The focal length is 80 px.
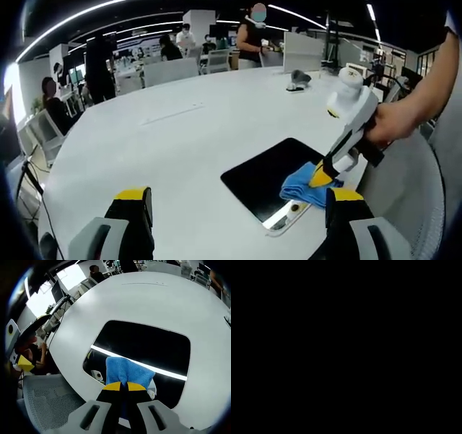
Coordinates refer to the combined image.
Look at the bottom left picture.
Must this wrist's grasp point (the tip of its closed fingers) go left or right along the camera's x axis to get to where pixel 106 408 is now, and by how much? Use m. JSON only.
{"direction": "left", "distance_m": 0.022}

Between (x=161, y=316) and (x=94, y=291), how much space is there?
578 millimetres

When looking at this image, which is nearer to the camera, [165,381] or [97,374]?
[165,381]

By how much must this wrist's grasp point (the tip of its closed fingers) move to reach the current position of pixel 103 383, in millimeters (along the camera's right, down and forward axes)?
(-45, 17, 16)

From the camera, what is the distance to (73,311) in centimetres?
41.7

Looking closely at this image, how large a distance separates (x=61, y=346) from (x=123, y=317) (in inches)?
11.45

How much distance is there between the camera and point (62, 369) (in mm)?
206

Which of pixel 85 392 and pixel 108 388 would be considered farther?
pixel 85 392

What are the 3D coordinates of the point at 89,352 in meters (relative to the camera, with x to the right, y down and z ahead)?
(-0.079, 0.012, 0.190)

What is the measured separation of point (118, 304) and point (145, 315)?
0.123 meters

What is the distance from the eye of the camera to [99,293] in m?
0.404

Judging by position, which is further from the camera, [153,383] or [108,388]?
[153,383]

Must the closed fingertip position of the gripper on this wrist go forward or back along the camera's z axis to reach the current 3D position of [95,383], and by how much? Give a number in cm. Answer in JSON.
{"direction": "forward", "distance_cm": 2.3}

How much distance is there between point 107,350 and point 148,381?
112 millimetres

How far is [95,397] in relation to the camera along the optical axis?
0.443ft

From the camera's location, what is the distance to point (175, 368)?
11.1 cm

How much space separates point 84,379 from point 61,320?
546mm

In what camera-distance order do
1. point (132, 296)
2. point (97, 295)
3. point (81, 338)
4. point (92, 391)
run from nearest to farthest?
1. point (92, 391)
2. point (81, 338)
3. point (132, 296)
4. point (97, 295)

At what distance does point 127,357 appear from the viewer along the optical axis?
15.2 centimetres

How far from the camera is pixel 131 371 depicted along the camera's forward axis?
0.120 meters

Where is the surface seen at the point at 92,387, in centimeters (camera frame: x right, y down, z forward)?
(-6.1, 9.0, 14.8)

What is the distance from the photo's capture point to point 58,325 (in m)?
0.430

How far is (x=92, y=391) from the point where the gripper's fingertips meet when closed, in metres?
0.086

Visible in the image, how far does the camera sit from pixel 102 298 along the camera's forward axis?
335mm

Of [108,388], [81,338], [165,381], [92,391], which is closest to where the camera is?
[108,388]

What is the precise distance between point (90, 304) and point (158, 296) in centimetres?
34.4

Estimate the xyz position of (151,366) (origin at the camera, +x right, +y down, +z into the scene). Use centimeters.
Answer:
(6.0, 3.3, 12.9)
